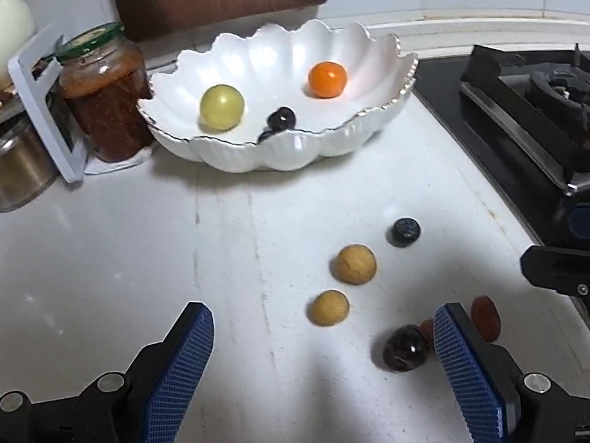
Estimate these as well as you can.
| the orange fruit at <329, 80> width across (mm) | 44 |
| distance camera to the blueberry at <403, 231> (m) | 0.264 |
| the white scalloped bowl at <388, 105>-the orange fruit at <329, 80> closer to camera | white scalloped bowl |
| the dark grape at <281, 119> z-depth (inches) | 14.0 |
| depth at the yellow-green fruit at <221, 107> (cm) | 35.2 |
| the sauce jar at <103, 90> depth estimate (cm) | 31.8 |
